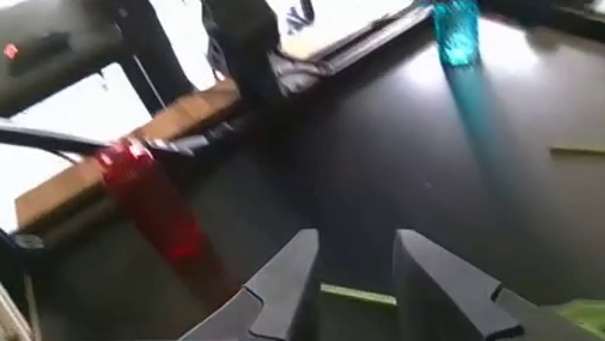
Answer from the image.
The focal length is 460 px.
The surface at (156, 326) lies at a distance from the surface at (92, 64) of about 59.5cm.
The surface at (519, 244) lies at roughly 37.9cm from the camera.
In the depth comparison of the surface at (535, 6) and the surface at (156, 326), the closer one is the surface at (535, 6).
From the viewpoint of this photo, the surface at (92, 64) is 84.9cm away.
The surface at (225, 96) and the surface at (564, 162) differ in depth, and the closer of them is the surface at (564, 162).
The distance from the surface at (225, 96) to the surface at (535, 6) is 51.7cm.
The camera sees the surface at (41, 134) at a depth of 47.4cm.
